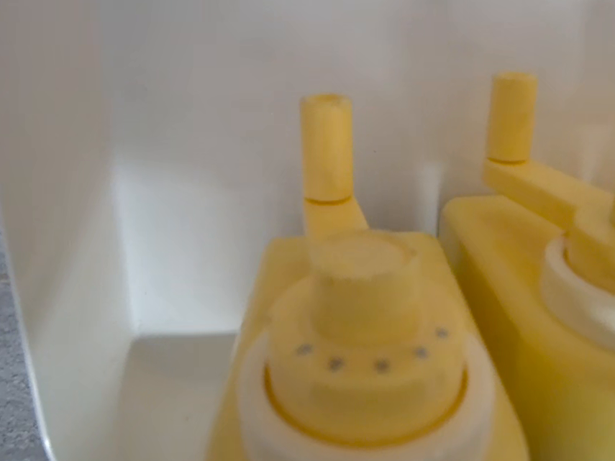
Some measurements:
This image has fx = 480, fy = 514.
[request] Which of the two, pixel (89, 387) or pixel (580, 356), is further from the camera?
[reply] pixel (89, 387)
[request] Which object, pixel (206, 257) or pixel (243, 33), has more distance to the camera?
[reply] pixel (206, 257)
[request] Compute the depth of pixel (56, 297) in camera coordinates. (Unit: m)
[reply] about 0.125 meters
[request] Camera-to-pixel (252, 225) range, in m?
[reply] about 0.150 meters
[request] distance from pixel (56, 297) to pixel (578, 123), in m?
[reply] about 0.149 meters
